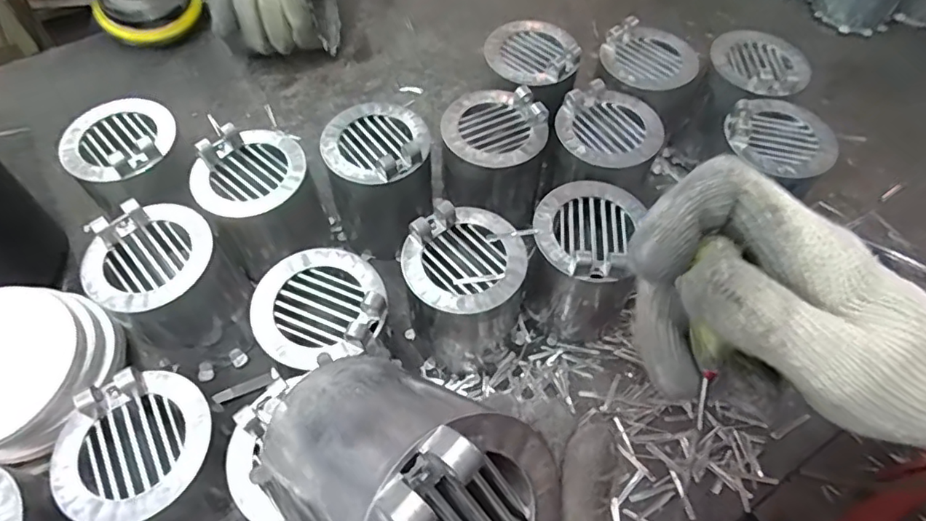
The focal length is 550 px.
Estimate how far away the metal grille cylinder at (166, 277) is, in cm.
42.6
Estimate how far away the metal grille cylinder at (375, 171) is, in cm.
48.2
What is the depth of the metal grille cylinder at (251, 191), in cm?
46.7
